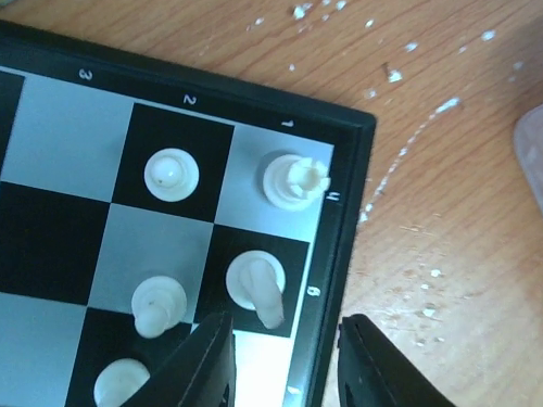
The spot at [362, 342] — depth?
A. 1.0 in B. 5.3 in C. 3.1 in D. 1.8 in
C.
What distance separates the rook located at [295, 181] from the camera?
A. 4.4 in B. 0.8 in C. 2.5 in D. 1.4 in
A.
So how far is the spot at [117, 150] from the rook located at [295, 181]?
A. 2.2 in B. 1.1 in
A.
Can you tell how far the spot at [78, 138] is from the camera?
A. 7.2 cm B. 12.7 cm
B.
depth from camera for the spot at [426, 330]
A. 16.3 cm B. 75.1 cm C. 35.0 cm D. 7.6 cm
A.
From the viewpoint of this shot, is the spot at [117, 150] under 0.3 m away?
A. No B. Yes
B.
